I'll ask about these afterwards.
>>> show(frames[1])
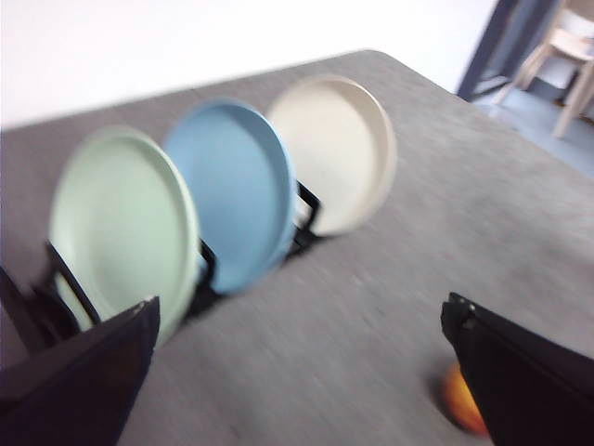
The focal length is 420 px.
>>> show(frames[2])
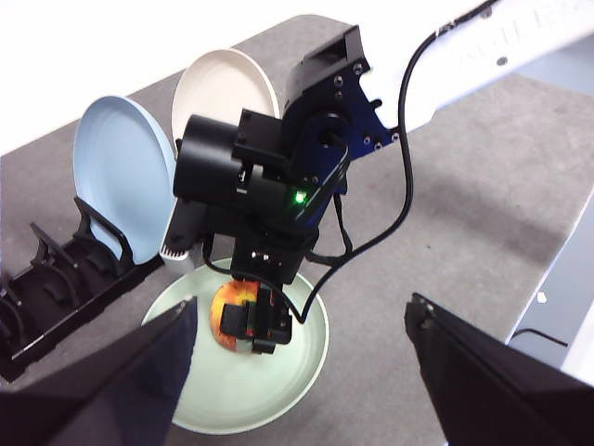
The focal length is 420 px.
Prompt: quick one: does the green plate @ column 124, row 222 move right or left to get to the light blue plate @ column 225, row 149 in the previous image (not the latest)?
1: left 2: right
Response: 2

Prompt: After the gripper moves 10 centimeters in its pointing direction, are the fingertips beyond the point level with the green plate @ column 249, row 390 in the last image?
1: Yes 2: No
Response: 2

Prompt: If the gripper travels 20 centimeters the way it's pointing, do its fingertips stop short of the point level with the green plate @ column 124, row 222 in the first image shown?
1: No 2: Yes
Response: 2

